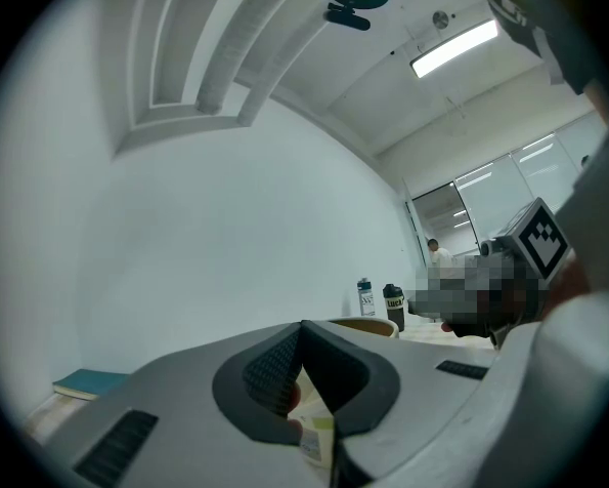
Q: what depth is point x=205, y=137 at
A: 55 centimeters
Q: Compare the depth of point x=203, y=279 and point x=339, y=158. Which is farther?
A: point x=339, y=158
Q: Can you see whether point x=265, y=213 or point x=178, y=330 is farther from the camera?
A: point x=265, y=213
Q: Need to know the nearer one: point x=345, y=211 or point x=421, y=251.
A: point x=345, y=211
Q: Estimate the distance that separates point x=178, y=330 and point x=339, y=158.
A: 158 centimeters
